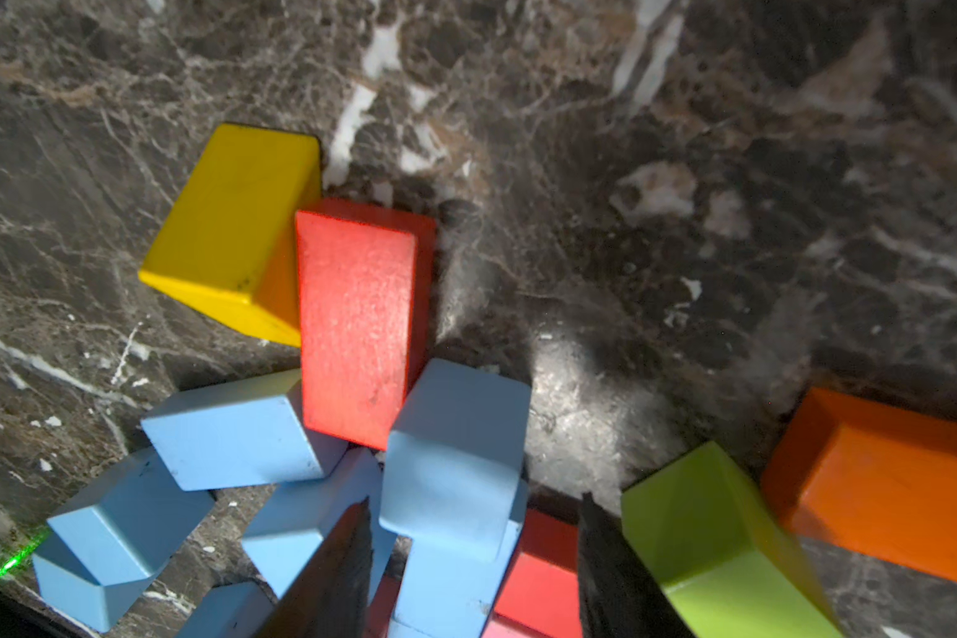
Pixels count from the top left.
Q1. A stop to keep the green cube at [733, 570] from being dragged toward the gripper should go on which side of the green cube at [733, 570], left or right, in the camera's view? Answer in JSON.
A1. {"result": "left"}

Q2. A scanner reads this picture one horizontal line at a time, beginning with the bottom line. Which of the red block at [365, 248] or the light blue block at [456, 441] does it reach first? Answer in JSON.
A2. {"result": "the light blue block"}

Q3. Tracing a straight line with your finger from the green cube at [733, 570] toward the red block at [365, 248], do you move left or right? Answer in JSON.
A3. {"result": "left"}

